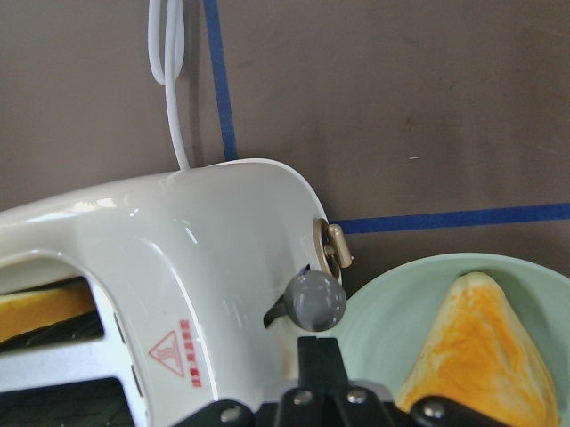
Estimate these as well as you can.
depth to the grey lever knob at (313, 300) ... 16 cm
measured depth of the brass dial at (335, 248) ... 24 cm
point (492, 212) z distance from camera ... 26 cm
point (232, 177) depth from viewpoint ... 19 cm
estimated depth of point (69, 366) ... 17 cm
